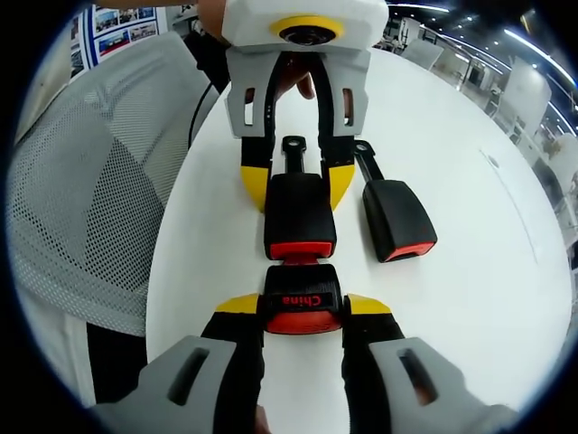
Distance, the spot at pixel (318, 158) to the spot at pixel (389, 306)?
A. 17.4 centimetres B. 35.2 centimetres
A
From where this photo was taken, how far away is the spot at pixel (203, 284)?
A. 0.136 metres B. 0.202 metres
A
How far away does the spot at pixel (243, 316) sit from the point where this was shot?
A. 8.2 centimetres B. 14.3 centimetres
A
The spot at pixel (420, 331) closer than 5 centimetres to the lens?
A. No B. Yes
A
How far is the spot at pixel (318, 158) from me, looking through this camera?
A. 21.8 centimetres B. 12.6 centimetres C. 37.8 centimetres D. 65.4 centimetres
A
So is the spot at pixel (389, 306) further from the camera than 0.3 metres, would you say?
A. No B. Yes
A
